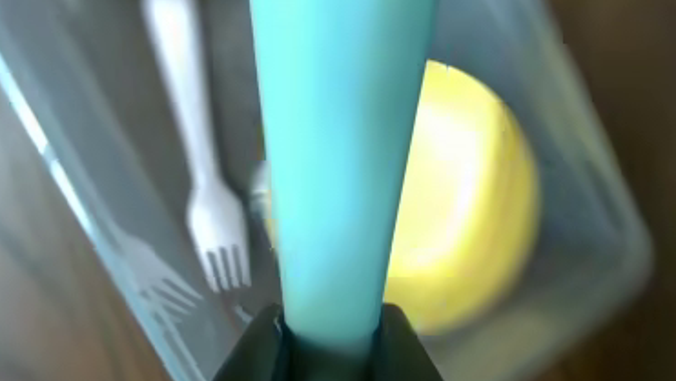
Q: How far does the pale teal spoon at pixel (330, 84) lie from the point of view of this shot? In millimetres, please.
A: about 55 millimetres
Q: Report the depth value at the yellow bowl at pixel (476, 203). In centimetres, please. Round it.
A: about 26 centimetres
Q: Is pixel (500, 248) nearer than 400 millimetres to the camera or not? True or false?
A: true
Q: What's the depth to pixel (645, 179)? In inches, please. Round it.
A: about 14 inches
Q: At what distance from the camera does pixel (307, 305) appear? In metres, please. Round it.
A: about 0.08 metres
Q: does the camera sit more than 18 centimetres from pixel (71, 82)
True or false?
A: true
